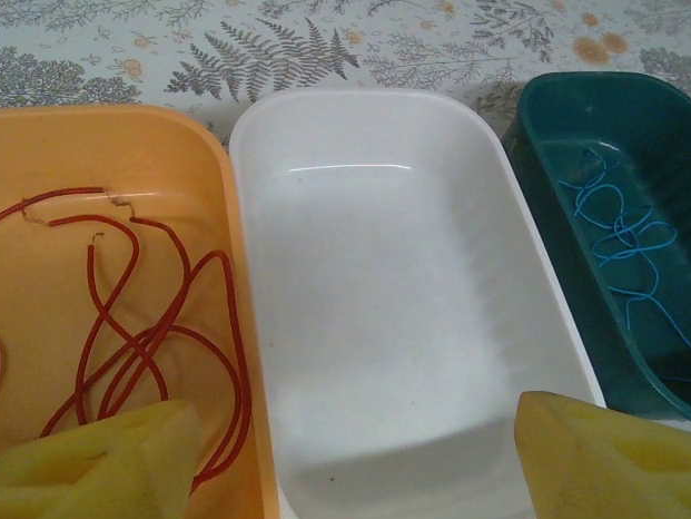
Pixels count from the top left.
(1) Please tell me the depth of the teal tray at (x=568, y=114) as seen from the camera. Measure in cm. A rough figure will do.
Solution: Around 34 cm.
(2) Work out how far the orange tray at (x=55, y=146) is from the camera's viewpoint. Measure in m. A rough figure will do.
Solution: 0.23 m.
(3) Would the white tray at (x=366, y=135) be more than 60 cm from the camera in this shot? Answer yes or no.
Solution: No.
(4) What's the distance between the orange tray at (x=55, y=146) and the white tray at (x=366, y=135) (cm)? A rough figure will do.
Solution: 18 cm
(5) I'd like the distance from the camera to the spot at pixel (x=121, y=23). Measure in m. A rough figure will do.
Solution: Close to 0.34 m.
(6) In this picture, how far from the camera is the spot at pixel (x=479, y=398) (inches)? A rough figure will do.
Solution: About 10 in from the camera.
